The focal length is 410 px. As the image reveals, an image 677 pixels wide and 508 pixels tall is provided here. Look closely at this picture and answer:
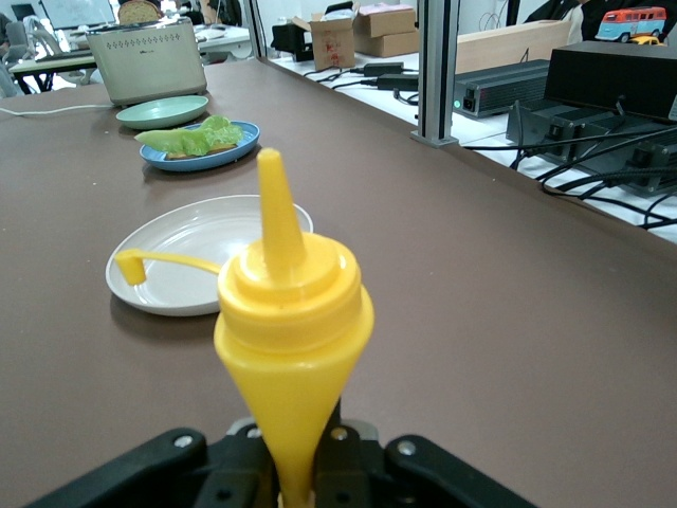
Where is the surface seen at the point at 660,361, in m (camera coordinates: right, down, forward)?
(0.215, 0.071, 0.273)

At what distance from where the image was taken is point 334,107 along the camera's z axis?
2.901ft

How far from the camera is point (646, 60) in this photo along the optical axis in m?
0.492

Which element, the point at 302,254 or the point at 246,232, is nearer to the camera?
the point at 302,254

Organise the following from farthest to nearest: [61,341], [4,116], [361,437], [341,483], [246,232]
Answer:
[4,116] → [246,232] → [61,341] → [361,437] → [341,483]

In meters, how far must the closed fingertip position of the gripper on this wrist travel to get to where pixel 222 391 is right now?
0.144

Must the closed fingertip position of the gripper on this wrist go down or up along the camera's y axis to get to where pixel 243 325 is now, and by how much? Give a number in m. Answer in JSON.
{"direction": "up", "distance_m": 0.043}

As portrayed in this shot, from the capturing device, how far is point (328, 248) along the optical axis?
0.348ft

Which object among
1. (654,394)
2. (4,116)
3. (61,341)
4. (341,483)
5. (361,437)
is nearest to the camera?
(341,483)

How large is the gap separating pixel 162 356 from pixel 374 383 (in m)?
0.167

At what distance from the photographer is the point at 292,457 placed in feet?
0.368

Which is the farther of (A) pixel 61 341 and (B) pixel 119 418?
(A) pixel 61 341

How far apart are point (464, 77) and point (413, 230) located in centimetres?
50.0

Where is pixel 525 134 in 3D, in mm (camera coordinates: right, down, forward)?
(271, -179, 600)

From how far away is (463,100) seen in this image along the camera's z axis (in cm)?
76.5

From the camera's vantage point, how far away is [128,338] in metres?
0.337

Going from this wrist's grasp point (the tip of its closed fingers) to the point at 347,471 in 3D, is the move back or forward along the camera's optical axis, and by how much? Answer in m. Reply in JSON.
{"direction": "back", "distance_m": 0.068}

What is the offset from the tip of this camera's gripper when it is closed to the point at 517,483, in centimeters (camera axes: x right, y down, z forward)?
(10.5, 6.2, 5.3)

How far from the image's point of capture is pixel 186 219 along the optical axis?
1.522 ft

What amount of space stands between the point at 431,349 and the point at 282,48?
1.483 m

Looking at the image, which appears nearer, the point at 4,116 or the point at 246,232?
the point at 246,232

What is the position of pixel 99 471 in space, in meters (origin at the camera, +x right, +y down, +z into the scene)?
(-0.060, 0.054, 0.101)

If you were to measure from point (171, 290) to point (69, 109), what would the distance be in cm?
101.7

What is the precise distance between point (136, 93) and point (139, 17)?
19.9cm

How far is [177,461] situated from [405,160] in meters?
0.549

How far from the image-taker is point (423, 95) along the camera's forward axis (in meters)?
0.617

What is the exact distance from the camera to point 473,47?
0.976 m
